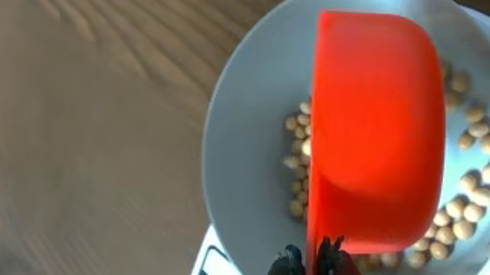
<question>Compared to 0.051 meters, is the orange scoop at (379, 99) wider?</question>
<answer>no</answer>
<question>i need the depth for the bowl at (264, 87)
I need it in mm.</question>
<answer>208 millimeters</answer>
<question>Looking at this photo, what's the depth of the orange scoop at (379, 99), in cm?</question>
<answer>10.4 centimeters</answer>
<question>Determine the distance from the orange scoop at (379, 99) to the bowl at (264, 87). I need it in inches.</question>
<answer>4.3 inches</answer>
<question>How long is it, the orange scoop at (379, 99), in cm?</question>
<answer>5.5 centimeters</answer>
